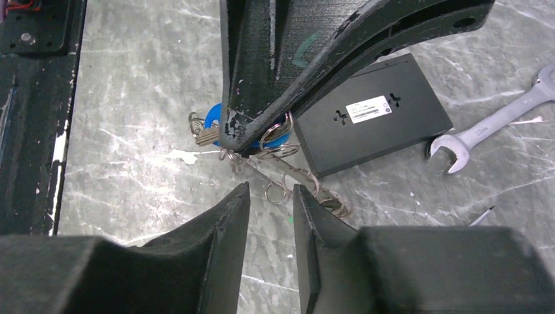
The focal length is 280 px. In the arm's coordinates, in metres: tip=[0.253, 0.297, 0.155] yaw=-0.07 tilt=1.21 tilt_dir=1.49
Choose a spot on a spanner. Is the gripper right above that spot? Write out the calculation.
Spanner: at (459, 142)
Going straight down, the gripper lands at: (270, 222)
Error right in the picture ≈ 0.209 m
Error up in the picture ≈ 0.089 m
Picture right, in the arm's axes = (cos(yaw), sin(yaw)) = (cos(-0.07), sin(-0.07)) = (0.998, -0.070)
Picture up, in the arm's axes = (-sin(yaw), cos(yaw)) = (0.070, 0.998)
Move = error right × picture right + error up × picture up = 0.209 × (0.998, -0.070) + 0.089 × (0.070, 0.998) = (0.215, 0.074) m
Target = tip + move = (0.253, 0.297) + (0.215, 0.074) = (0.468, 0.371) m
Length of the move = √(0.215² + 0.074²) = 0.227 m
Lined up (within 0.02 m)? 0.227 ≥ 0.02, so no
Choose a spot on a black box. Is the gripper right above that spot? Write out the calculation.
Black box: at (380, 114)
Going straight down, the gripper lands at: (270, 222)
Error right in the picture ≈ 0.115 m
Error up in the picture ≈ 0.111 m
Picture right, in the arm's axes = (cos(yaw), sin(yaw)) = (cos(-0.07), sin(-0.07)) = (0.998, -0.070)
Picture up, in the arm's axes = (-sin(yaw), cos(yaw)) = (0.070, 0.998)
Move = error right × picture right + error up × picture up = 0.115 × (0.998, -0.070) + 0.111 × (0.070, 0.998) = (0.123, 0.103) m
Target = tip + move = (0.253, 0.297) + (0.123, 0.103) = (0.376, 0.400) m
Length of the move = √(0.123² + 0.103²) = 0.160 m
Lined up (within 0.02 m)? 0.160 ≥ 0.02, so no
